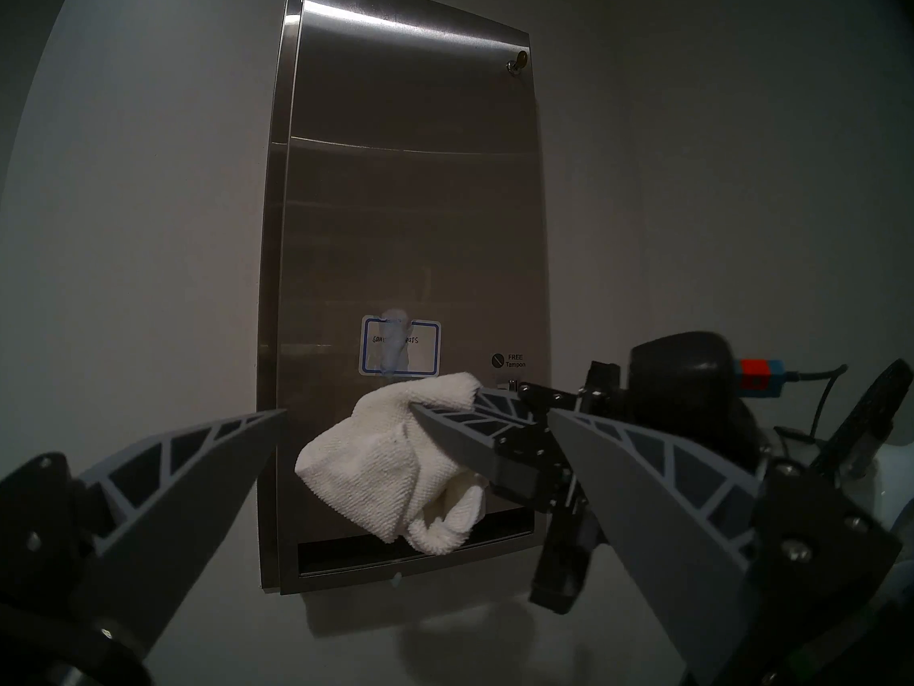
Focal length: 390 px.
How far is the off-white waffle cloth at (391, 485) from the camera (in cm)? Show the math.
Physical size ≈ 9.0 cm
Edge pixels: (385, 385), (395, 540)
Apparent size = √((395 − 385)² + (540 − 385)²) = 155 px
Depth = focal length × physical size / apparent size = 390 × 9.0 / 155 = 22.6 cm
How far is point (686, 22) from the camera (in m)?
0.534
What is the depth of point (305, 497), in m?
0.353
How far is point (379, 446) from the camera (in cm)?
21.8
